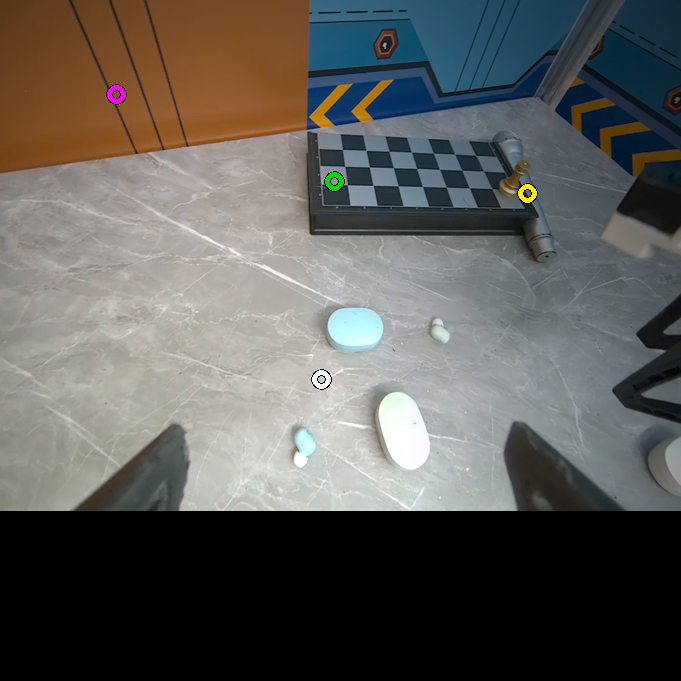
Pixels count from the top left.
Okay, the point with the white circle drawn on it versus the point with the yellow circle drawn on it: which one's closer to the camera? point with the white circle drawn on it
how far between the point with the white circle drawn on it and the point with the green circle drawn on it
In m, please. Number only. 0.239
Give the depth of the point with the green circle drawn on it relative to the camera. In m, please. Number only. 0.442
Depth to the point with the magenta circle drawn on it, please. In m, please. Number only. 0.444
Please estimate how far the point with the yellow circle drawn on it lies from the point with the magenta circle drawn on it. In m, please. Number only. 0.591
